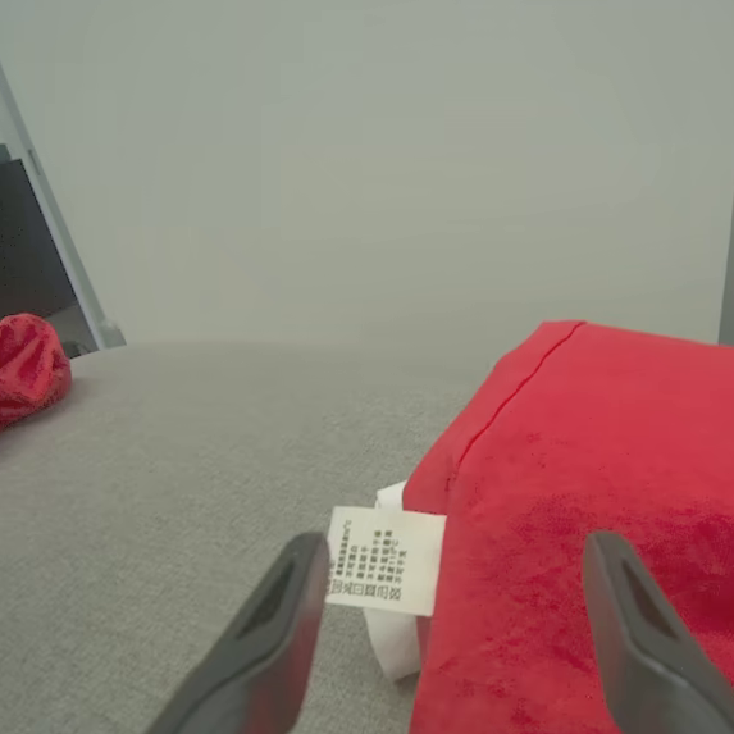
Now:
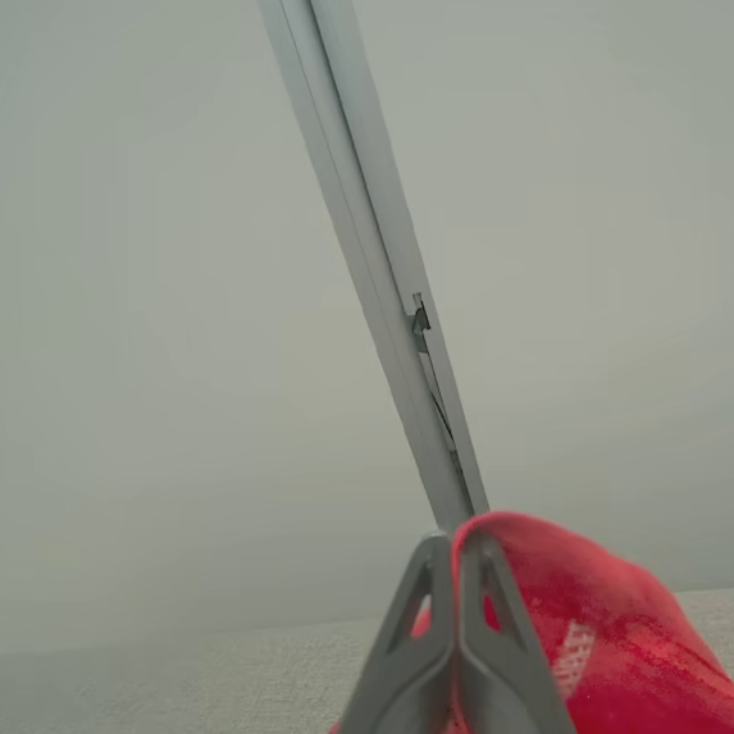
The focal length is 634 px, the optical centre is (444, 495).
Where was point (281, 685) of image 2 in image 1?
hidden
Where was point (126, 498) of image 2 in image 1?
[391, 254]
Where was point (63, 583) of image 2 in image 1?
[296, 336]
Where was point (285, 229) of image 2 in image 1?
out of view
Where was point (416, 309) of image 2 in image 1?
out of view
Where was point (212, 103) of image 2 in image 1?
out of view
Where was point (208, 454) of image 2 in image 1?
[497, 217]
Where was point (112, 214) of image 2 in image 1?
out of view
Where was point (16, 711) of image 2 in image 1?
[345, 364]
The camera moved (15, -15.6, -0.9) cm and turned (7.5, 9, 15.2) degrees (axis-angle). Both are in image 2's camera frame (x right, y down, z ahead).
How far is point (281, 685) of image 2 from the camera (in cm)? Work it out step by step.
In image 1: hidden, so can't triangulate
Depth by eye ≈ 38.9 cm
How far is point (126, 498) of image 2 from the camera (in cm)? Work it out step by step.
In image 1: (391, 254)
Lens distortion: small
Corrected for the turn = (391, 254) rotated by (-7.5, -9, -15.2) degrees = (243, 373)
Parallax in y = 373 − 498 = -125 px
Pixels from centre = 373 − 495 = -122 px
Depth = (focal length × move down − pixels from centre × move ahead) / parallax = (634 × (-15.6) − (-122) × (-0.9)) / (-125) = (-9890.4 − 109.8) / (-125) = -10000.2 / (-125) = 80.0 cm
